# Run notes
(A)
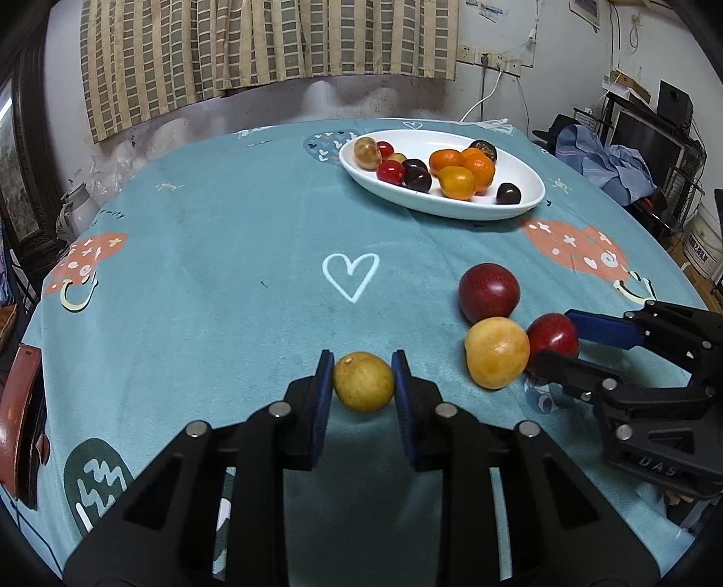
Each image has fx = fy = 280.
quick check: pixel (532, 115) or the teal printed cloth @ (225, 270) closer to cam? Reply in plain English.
I'd say the teal printed cloth @ (225, 270).
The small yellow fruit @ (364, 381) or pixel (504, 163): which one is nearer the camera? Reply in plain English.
Going with the small yellow fruit @ (364, 381).
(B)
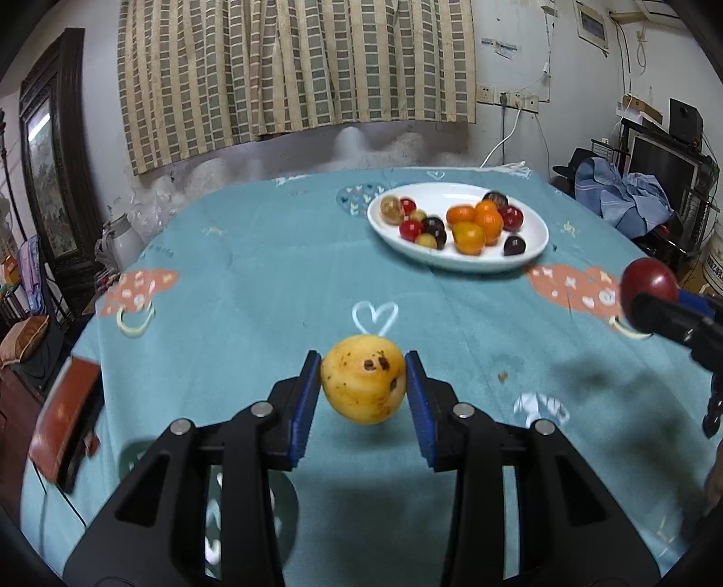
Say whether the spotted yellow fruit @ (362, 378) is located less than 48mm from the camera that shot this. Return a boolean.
False
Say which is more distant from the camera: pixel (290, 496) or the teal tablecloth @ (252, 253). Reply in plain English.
The teal tablecloth @ (252, 253) is farther.
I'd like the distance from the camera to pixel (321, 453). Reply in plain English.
The depth is 158mm.
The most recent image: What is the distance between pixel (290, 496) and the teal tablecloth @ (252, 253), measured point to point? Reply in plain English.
Roughly 303mm.
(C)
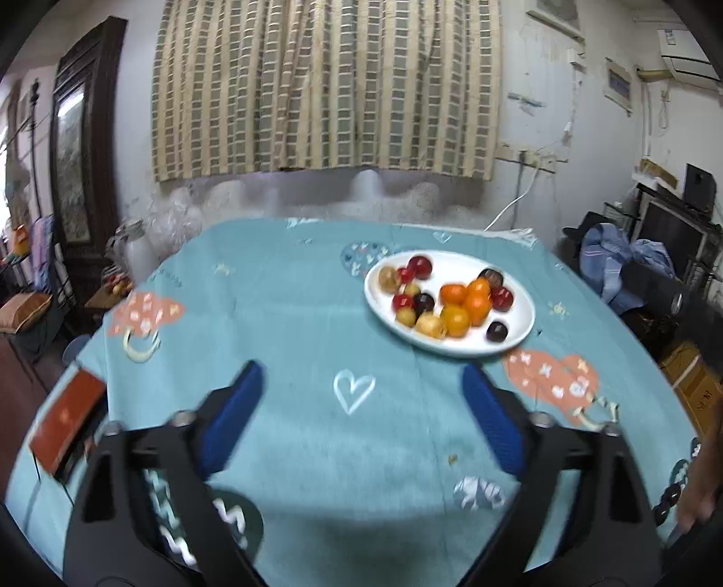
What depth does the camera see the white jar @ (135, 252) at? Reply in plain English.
The depth is 723mm.
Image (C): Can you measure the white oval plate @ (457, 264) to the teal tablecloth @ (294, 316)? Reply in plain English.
It comes to 296mm.
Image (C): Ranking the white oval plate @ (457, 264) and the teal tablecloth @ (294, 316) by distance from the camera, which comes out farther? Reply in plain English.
The white oval plate is more distant.
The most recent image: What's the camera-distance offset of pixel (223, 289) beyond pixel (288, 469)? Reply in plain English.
Pixel (223, 289) sits 216mm further back.
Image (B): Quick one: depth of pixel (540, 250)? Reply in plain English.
It's about 269mm away.
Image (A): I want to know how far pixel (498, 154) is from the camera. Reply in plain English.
Roughly 347mm from the viewpoint.
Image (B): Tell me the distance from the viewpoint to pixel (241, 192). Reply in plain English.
588mm from the camera.
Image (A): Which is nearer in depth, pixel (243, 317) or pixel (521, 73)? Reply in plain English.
Pixel (243, 317) is nearer.
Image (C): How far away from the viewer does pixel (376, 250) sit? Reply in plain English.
I'd say 528mm.
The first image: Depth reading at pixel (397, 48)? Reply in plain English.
Its depth is about 643mm.
